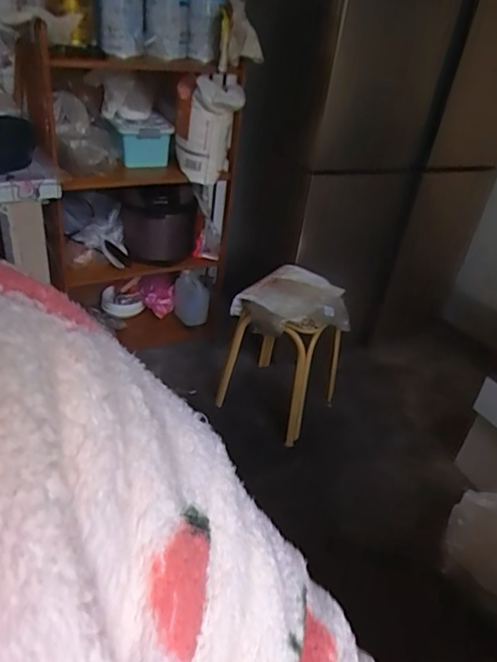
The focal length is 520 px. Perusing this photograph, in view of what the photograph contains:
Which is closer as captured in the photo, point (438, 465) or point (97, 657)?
point (97, 657)

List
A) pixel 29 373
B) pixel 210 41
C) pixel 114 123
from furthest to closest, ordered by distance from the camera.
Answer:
pixel 114 123 → pixel 210 41 → pixel 29 373

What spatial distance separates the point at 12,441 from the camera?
0.14 m

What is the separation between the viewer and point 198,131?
1.65 metres

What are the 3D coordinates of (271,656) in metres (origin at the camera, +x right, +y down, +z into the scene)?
(0.010, 0.136, 0.217)

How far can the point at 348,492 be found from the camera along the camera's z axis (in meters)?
1.95

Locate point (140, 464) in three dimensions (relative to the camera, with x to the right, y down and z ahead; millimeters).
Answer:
(-37, 46, 178)

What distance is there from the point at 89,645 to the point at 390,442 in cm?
185.5

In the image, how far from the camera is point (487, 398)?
161.7 centimetres

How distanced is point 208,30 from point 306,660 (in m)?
1.63

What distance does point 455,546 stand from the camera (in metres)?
1.44

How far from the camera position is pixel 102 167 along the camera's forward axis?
1642 millimetres

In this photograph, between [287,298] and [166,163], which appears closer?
[287,298]

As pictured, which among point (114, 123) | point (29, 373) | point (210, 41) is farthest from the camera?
point (114, 123)

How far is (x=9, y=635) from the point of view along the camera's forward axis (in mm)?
137

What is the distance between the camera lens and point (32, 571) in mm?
136

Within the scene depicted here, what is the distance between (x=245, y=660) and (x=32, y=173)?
5.041 ft

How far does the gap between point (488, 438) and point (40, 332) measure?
1.72 m

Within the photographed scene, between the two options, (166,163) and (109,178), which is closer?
(109,178)

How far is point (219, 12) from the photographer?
4.804 ft

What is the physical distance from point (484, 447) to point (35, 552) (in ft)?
5.70

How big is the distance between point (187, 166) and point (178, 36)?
378 mm

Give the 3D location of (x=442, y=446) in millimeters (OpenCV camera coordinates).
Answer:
(666, 396, 1784)
